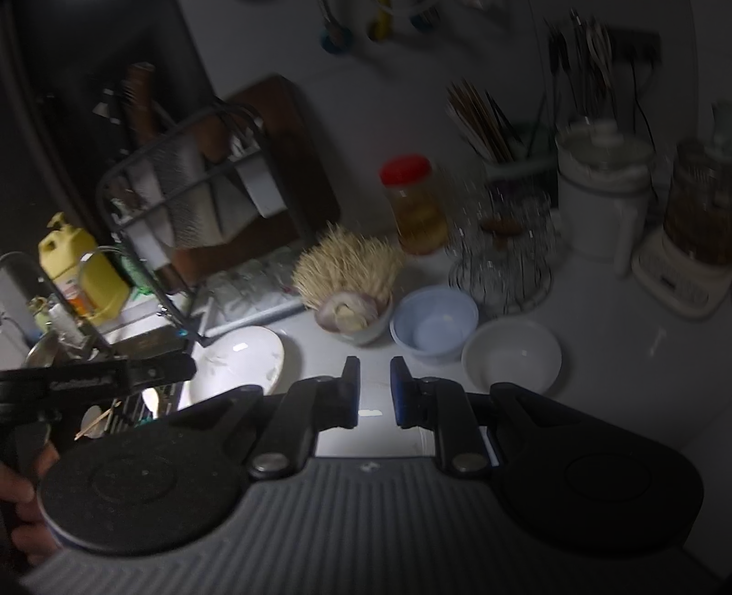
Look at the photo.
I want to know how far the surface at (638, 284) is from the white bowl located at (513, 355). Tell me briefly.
roughly 0.256 m
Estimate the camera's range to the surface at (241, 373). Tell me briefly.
Close to 0.521 m.
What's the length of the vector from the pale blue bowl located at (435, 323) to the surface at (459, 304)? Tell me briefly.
Close to 0.049 m.
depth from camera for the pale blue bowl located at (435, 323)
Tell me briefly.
Approximately 0.495 m.
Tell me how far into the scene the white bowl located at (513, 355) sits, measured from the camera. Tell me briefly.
0.411 m or so.
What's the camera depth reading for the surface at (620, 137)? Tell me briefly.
0.384 m from the camera.
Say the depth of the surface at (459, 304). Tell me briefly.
0.471 m.
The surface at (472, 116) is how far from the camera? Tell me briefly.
Depth: 0.476 m.
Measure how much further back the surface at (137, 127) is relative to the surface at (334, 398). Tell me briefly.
0.265 m, approximately.
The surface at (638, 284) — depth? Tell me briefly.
Roughly 0.415 m from the viewpoint.
